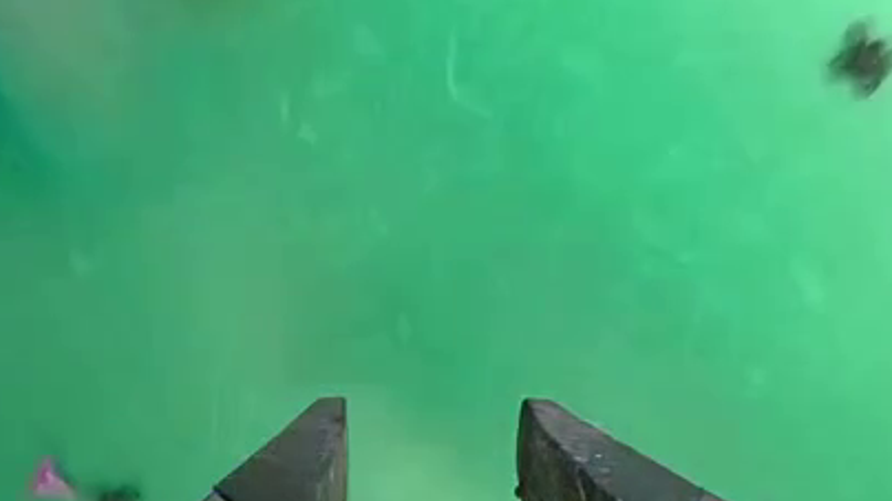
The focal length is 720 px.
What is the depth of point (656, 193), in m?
0.342
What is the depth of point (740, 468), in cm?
34.1
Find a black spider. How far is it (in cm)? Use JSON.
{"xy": [864, 60], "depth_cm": 34.0}
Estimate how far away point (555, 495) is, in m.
0.090
